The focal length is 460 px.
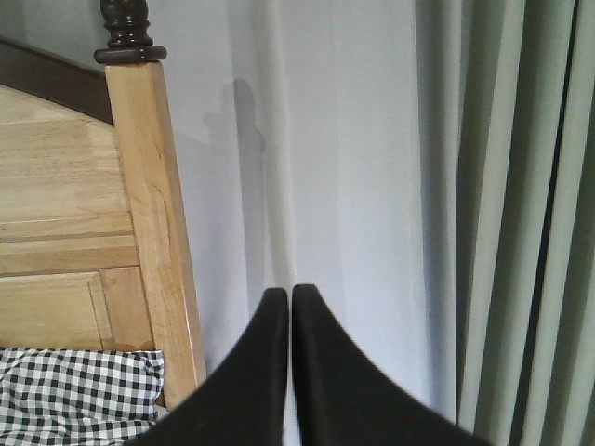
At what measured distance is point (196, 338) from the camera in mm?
767

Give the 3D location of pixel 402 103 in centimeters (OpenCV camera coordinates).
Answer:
(18.3, -16.1, 74.9)

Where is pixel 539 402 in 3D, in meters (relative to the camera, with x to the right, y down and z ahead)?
(0.541, 0.433, 1.005)

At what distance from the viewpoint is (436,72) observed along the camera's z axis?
80.9cm

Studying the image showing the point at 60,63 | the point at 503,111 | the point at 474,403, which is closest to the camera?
the point at 60,63

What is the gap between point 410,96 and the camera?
29.25 inches

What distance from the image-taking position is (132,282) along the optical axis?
72.0 centimetres

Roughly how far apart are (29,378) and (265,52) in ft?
2.04

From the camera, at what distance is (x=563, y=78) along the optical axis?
0.80 metres

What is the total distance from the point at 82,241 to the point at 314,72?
0.45 m

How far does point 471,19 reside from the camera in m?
0.81

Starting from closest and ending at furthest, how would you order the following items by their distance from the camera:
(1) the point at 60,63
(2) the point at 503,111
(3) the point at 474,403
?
(1) the point at 60,63 → (2) the point at 503,111 → (3) the point at 474,403

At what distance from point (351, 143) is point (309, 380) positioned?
0.72 metres

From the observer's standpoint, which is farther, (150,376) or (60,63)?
(150,376)

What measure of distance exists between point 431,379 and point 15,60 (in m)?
0.95

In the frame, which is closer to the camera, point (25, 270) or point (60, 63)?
point (60, 63)

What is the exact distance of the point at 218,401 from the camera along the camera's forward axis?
7.0 cm

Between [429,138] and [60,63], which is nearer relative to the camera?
[60,63]

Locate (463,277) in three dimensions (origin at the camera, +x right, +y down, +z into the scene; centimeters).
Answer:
(35.3, 15.1, 93.8)

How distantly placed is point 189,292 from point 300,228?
0.21 m

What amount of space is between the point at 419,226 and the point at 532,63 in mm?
354

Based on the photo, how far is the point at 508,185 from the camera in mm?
920

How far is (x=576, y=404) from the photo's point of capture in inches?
40.41
